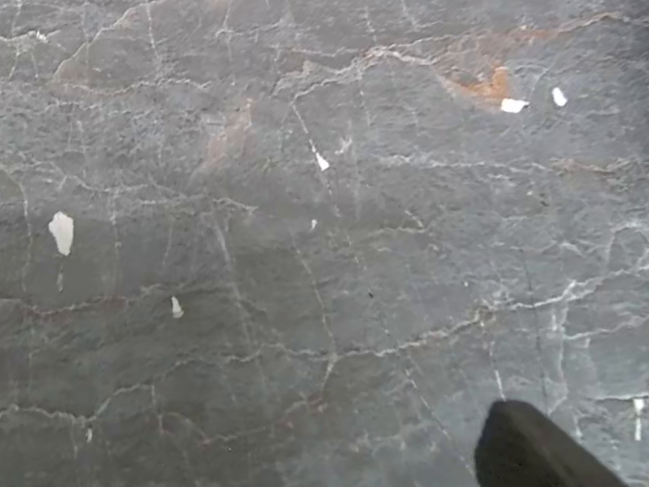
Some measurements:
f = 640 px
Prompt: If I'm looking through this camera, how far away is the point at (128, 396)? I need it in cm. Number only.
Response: 14.9

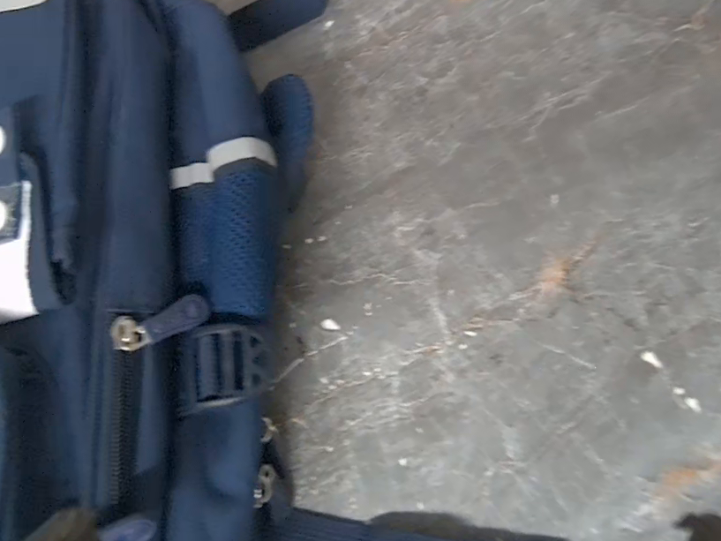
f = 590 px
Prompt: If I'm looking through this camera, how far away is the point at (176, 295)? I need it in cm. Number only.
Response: 28.2

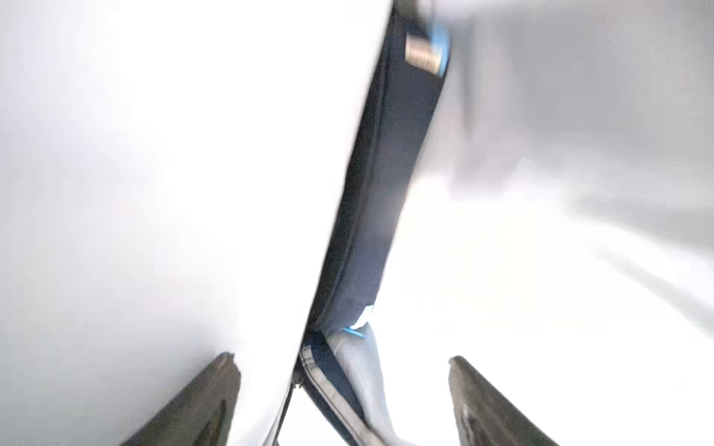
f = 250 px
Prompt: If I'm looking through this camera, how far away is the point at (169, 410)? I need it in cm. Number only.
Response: 6.7

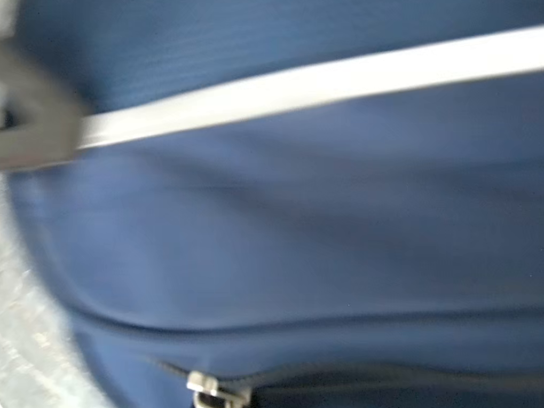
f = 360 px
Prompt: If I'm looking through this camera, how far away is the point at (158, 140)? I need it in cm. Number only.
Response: 8.5

